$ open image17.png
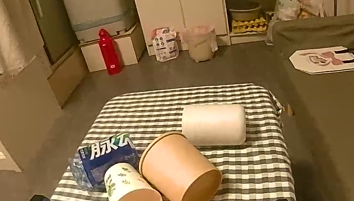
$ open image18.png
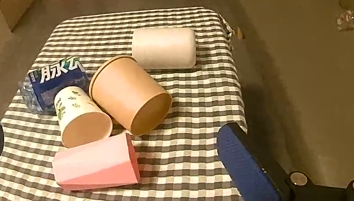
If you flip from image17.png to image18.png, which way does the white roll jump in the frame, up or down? up
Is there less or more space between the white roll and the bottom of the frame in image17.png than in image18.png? less
